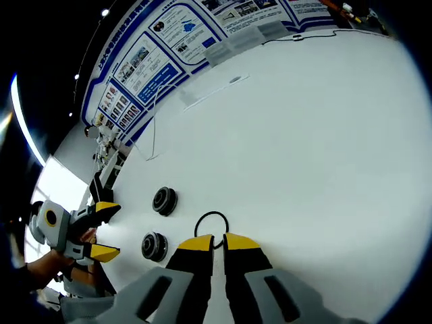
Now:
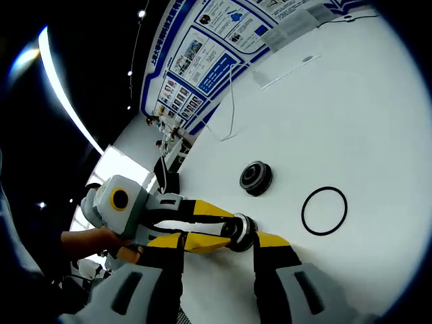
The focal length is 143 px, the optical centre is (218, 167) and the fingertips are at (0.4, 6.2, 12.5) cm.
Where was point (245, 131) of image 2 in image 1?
[165, 153]
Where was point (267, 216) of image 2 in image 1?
[172, 232]
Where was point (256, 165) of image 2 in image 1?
[163, 191]
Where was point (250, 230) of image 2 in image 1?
[160, 244]
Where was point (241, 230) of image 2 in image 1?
[153, 245]
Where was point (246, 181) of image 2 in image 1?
[156, 205]
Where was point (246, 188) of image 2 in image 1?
[156, 210]
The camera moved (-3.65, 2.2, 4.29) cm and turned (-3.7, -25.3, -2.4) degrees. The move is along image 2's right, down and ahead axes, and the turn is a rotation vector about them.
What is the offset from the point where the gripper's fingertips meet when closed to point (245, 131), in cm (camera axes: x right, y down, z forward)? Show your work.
Match in image 1: (165, 153)
Lens distortion: too large to triangulate
Depth by eye ≈ 32.0 cm
Right of the camera ≈ 6.2 cm
Down from the camera ≈ -8.3 cm
From the fingertips = (right, down, depth) − fingertips = (6.2, -8.3, 32.0) − (0.4, 6.2, 12.5) = (5.8, -14.5, 19.5) cm
Would the fingertips close on that exact spot? no
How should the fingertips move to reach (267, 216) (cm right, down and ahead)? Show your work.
Match in image 1: (172, 232)
Lens distortion: too large to triangulate
Depth by eye ≈ 13.9 cm
Right of the camera ≈ 5.2 cm
Down from the camera ≈ 5.2 cm
From the fingertips = (right, down, depth) − fingertips = (5.2, 5.2, 13.9) − (0.4, 6.2, 12.5) = (4.8, -1.0, 1.4) cm
Would the fingertips close on that exact spot? maybe
